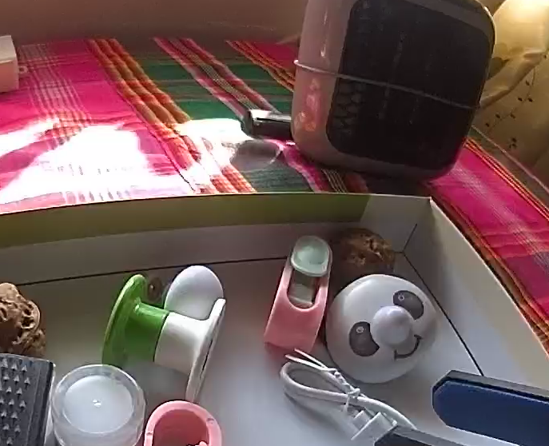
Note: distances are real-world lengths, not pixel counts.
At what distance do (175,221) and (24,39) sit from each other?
0.37 meters

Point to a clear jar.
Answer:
[98,413]

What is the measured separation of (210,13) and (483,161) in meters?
0.31

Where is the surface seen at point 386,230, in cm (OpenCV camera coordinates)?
(5.4, 0.2, 23.4)

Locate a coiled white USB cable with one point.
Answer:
(330, 397)

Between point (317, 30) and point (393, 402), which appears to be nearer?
point (393, 402)

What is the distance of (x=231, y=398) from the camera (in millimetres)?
156

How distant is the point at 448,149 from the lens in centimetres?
30.0

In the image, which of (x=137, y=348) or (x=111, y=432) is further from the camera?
(x=137, y=348)

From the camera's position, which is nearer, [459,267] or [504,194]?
[459,267]

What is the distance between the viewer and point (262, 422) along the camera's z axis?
152 millimetres

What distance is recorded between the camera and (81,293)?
173 mm

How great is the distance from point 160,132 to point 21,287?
0.15m

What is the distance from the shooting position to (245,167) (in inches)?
11.09

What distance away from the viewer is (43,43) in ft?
1.35

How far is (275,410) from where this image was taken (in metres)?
0.16

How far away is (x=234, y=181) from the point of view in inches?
10.52

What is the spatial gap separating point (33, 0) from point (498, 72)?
54.4 cm

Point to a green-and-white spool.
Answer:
(162, 329)

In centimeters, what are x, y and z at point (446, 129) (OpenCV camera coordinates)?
(10.7, -6.2, 29.2)
